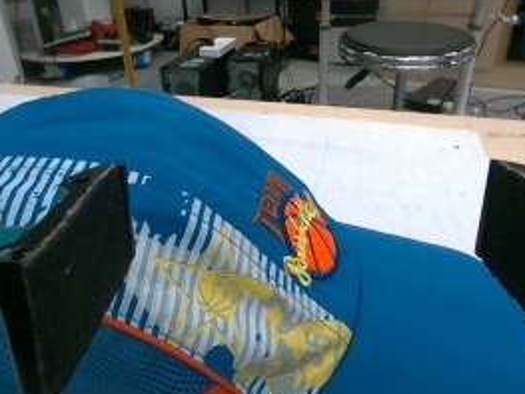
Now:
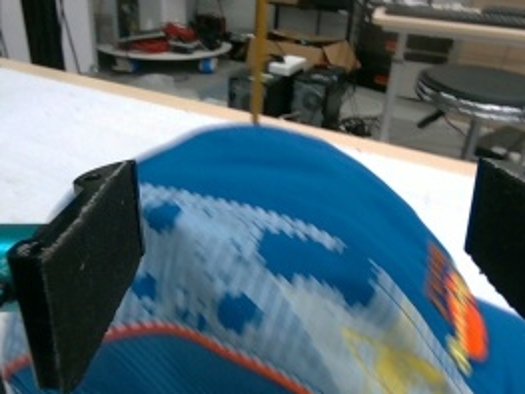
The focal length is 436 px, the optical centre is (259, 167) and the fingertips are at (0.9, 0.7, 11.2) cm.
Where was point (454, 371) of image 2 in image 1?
[290, 284]
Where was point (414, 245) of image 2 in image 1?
[248, 176]
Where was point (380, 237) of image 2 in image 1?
[208, 171]
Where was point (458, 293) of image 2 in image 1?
[302, 216]
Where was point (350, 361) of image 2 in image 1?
[163, 286]
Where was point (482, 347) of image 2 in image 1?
[328, 260]
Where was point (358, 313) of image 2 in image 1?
[174, 243]
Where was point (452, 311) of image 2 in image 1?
[290, 232]
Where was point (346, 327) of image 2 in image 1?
[159, 257]
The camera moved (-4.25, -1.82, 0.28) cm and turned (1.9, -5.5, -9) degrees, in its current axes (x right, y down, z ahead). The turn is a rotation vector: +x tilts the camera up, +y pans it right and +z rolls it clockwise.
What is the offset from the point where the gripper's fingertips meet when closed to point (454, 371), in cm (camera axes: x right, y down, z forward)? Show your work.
Match in image 1: (290, 284)
Lens distortion: small
With the camera's turn undone = (290, 284) rotated by (-1.9, 5.5, 9) degrees = (313, 308)
Parallax in x = 313 - 454 = -141 px
Pixels from centre = 313 - 259 = 54 px
Depth = (focal length × move right - pixels from centre × move ahead) / parallax = (436 × (-4.25) - 54 × 0.28) / (-141) = (-1853 - 15.12) / (-141) = -1868.12 / (-141) = 13.2 cm
Right of the camera = (x - centre x) × depth / focal length = (454 - 259) × 13.2 / 436 = 5.9 cm
Down from the camera = (y - centre y) × depth / focal length = (371 - 167) × 13.2 / 436 = 6.2 cm
Offset = (right, down, depth) - fingertips = (5.9, 6.2, 13.2) - (0.9, 0.7, 11.2) = (5.0, 5.5, 2.0) cm
Would the fingertips close on that exact spot? no
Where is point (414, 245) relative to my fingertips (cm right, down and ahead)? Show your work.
Match in image 1: (248, 176)
Lens distortion: small
With the camera's turn undone = (248, 176) rotated by (-1.9, 5.5, 9) degrees = (287, 192)
Parallax in x = 287 - 414 = -127 px
Pixels from centre = 287 - 259 = 28 px
Depth = (focal length × move right - pixels from centre × move ahead) / parallax = (436 × (-4.25) - 28 × 0.28) / (-127) = (-1853 - 7.84) / (-127) = -1860.84 / (-127) = 14.7 cm
Right of the camera = (x - centre x) × depth / focal length = (414 - 259) × 14.7 / 436 = 5.2 cm
Down from the camera = (y - centre y) × depth / focal length = (245 - 167) × 14.7 / 436 = 2.6 cm
Offset = (right, down, depth) - fingertips = (5.2, 2.6, 14.7) - (0.9, 0.7, 11.2) = (4.3, 1.9, 3.5) cm
Would the fingertips close on that exact spot? no
